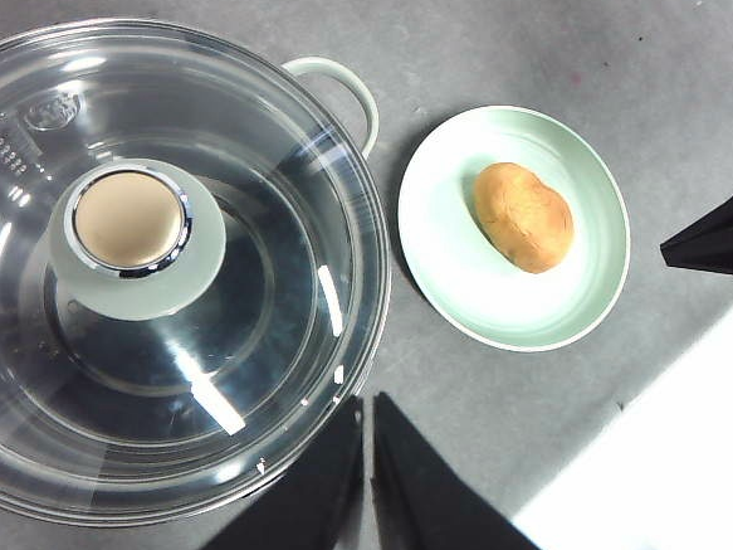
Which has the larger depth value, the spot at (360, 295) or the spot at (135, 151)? The spot at (135, 151).
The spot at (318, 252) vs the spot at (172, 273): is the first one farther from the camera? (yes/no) Yes.
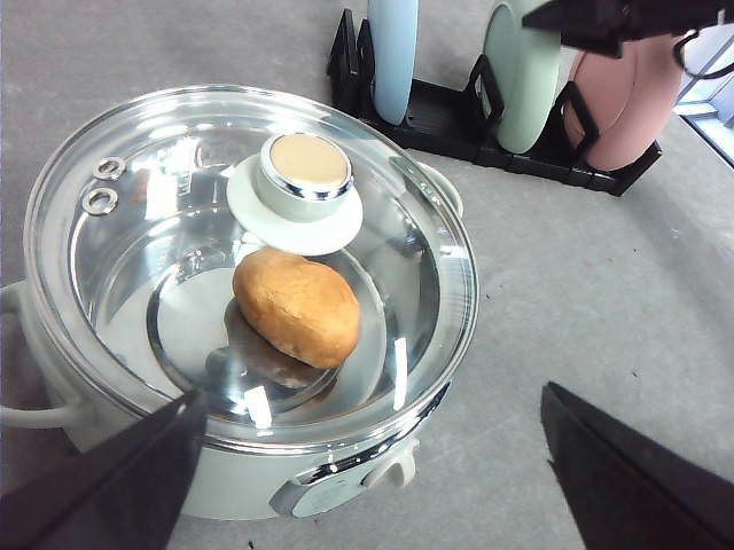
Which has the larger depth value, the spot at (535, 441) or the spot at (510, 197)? The spot at (510, 197).
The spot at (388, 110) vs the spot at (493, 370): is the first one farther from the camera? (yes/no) Yes.
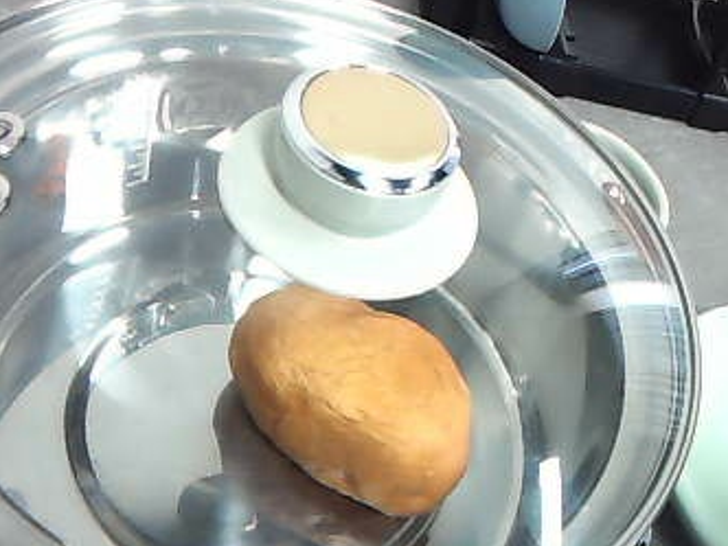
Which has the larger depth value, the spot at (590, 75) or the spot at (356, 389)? The spot at (590, 75).
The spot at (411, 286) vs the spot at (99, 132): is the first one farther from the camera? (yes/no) No.
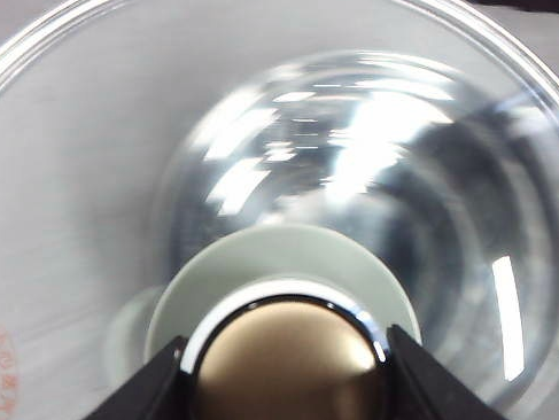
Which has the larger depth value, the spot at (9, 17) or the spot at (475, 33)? The spot at (9, 17).
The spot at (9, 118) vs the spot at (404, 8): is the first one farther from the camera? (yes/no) Yes.
